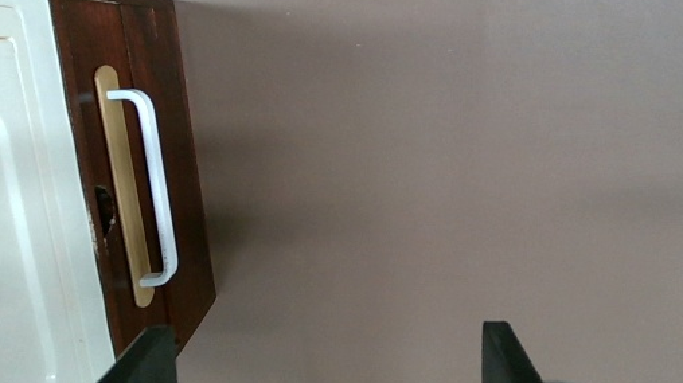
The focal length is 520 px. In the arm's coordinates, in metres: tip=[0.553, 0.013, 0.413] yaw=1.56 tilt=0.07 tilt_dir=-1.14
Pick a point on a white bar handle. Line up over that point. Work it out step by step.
White bar handle: at (135, 96)
Spot straight below the gripper: (374, 114)
Gap right in the picture: about -0.187 m
Gap up in the picture: about 0.038 m
Picture right, in the arm's axes = (cos(yaw), sin(yaw)) = (cos(1.56), sin(1.56)) = (0.011, 1.000)
Picture up, in the arm's axes = (-sin(yaw), cos(yaw)) = (-1.000, 0.011)
Move = gap right * picture right + gap up * picture up = -0.187 * (0.011, 1.000) + 0.038 * (-1.000, 0.011) = (-0.040, -0.187) m
Goal = tip + move = (0.553, 0.013) + (-0.040, -0.187) = (0.513, -0.174) m
Length of the move = sqrt((-0.040)^2 + (-0.187)^2) = 0.191 m
Lined up before the move (within 0.02 m)? 0.191 >= 0.02, so no
